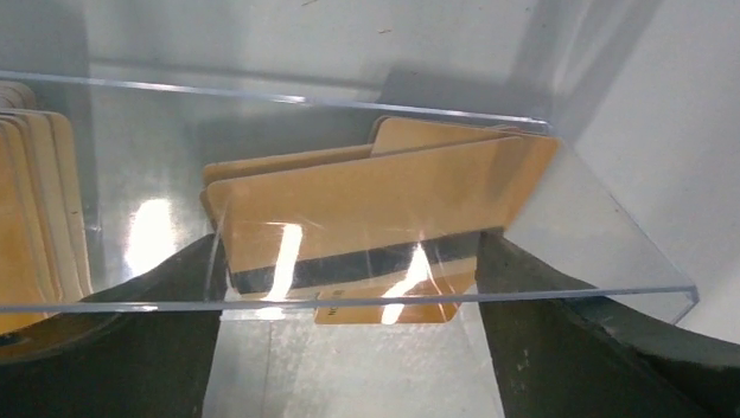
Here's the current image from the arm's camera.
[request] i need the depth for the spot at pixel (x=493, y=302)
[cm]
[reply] 13.3cm
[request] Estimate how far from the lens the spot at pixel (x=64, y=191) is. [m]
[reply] 0.111m
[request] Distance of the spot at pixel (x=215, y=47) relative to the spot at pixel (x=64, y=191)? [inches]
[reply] 1.8in
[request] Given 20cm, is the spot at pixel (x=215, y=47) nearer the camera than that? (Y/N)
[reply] Y
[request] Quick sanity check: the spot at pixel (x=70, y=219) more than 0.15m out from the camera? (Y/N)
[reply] N
